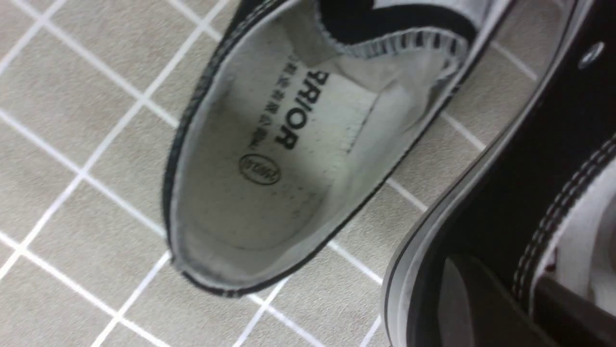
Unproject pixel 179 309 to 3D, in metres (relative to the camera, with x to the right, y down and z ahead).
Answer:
(-0.056, 0.056, 0.186)

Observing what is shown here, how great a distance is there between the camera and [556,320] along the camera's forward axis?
3.41 inches

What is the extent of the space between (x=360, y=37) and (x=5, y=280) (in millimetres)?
166

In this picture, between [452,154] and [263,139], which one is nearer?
[263,139]

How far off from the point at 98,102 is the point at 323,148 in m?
0.09

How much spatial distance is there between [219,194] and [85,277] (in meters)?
0.07

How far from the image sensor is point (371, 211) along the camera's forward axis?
198mm

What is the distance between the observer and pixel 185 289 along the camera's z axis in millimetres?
186

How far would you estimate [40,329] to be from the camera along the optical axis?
17.8 centimetres

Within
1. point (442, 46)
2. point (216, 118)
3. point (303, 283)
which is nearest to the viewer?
point (442, 46)

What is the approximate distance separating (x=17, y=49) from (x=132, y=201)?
74 millimetres

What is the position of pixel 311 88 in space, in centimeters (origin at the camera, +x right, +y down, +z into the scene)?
(0.1, -3.6, 17.4)

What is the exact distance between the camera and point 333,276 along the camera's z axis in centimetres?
19.7

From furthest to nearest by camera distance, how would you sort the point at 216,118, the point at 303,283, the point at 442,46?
1. the point at 303,283
2. the point at 216,118
3. the point at 442,46

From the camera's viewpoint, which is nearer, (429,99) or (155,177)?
(429,99)

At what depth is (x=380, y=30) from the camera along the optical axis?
124mm

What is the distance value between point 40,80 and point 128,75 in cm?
3.3

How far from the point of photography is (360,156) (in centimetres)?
17.7

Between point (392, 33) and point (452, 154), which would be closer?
point (392, 33)

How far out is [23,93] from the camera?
0.565 feet

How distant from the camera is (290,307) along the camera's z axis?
7.67 inches

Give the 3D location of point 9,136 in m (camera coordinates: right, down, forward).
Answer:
(-0.119, -0.017, 0.172)
